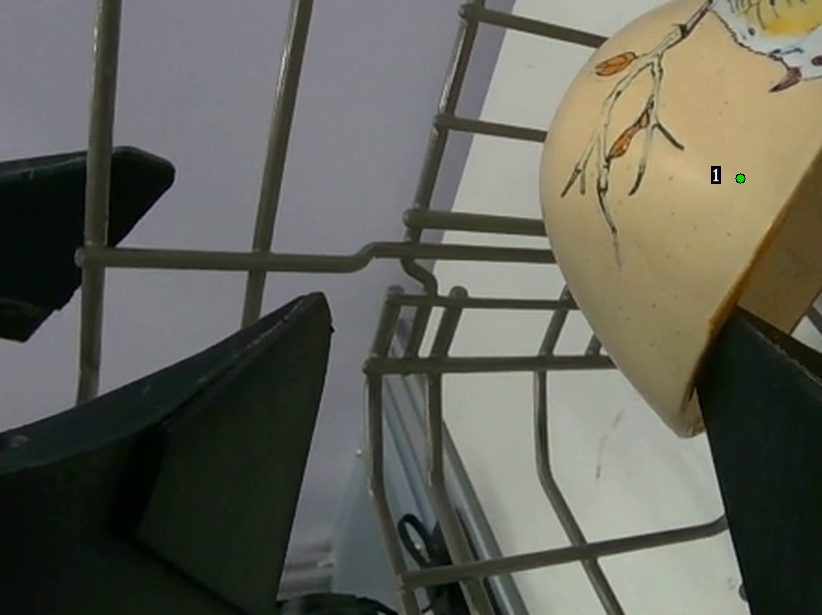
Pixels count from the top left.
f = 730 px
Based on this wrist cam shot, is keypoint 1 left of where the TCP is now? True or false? false
